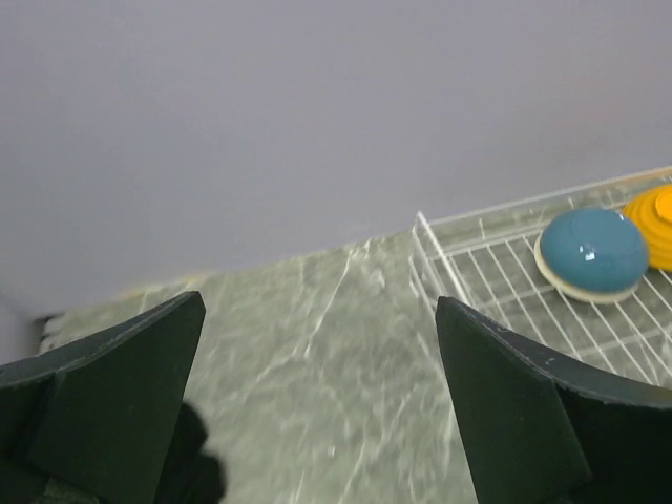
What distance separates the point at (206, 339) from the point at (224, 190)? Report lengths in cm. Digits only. 20
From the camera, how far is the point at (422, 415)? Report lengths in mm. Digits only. 457
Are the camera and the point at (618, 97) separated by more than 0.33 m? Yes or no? Yes
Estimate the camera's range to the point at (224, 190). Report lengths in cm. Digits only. 50
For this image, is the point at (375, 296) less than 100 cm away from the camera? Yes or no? Yes
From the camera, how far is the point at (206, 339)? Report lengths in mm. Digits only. 535
